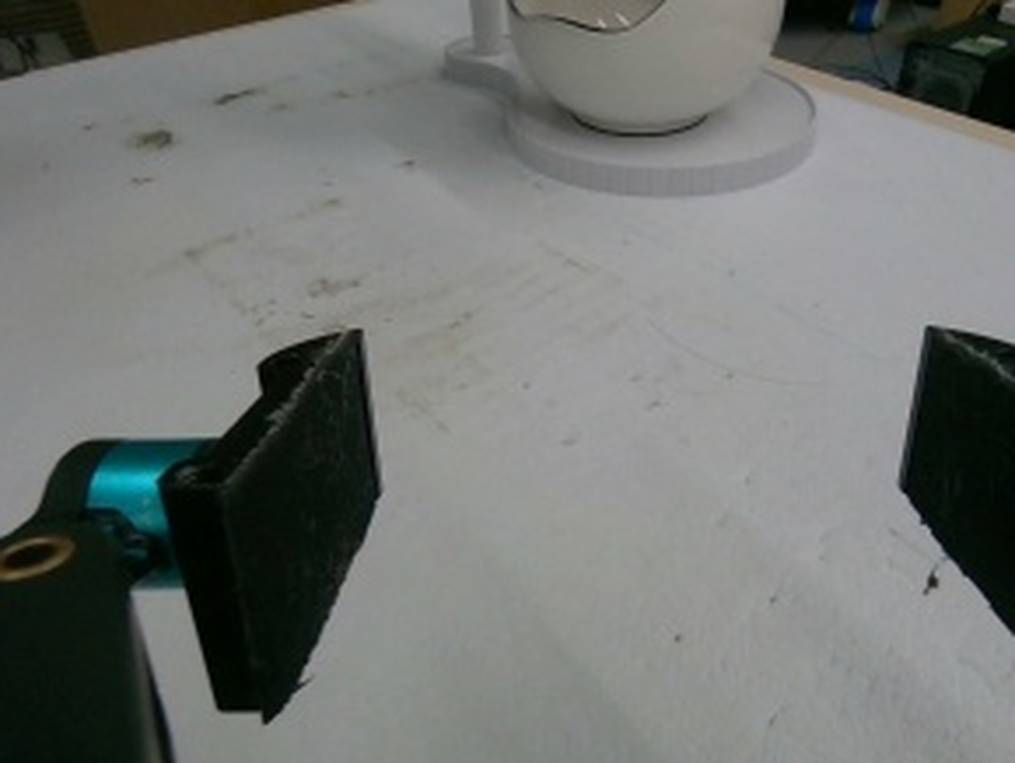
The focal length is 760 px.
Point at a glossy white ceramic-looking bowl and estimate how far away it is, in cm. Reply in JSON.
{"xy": [638, 61], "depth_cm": 33.6}
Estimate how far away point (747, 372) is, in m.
0.264
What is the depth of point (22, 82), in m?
0.519
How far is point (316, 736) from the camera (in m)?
0.172
